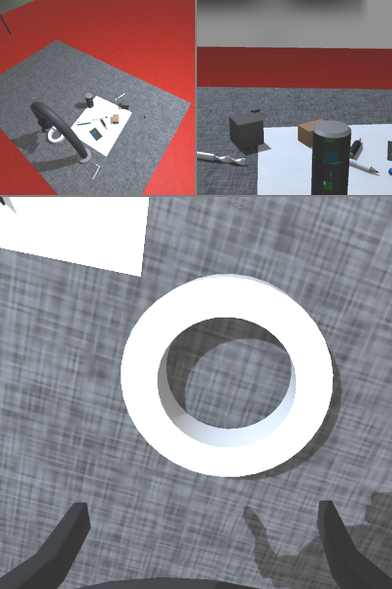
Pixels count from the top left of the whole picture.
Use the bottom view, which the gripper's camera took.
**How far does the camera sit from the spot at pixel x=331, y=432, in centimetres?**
23.0 cm.

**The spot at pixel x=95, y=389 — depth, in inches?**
I'd say 9.4 in.

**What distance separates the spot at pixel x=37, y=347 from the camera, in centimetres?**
Roughly 23.4 cm.

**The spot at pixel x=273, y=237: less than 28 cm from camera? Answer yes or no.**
yes

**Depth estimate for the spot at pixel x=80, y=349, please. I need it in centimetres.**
Around 23.1 cm.

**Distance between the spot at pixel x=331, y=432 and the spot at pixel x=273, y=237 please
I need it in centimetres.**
About 12.4 cm apart.

